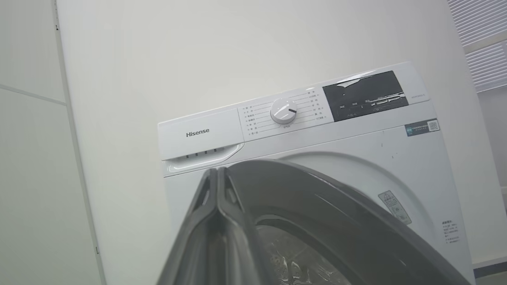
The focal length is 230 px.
The control dial at (283, 109) is at a depth of 49.7 cm.
The span of the control dial at (283, 109) from edge to edge is 5.7 cm.
